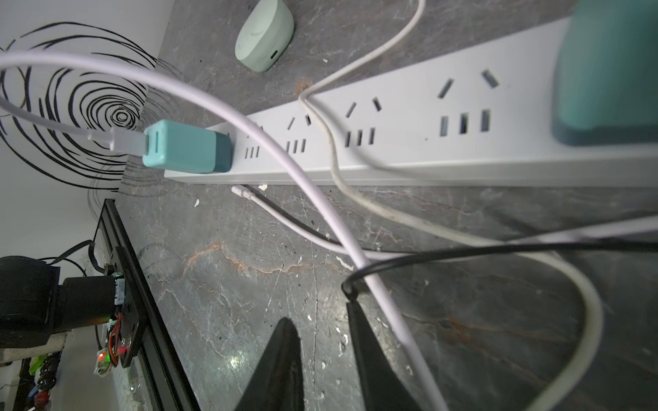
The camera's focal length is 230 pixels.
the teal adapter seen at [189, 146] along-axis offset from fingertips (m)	0.11
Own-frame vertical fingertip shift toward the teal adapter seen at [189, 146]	up
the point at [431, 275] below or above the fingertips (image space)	above
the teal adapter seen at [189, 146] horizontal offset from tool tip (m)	0.10 to the left
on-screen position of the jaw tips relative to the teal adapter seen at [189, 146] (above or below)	below
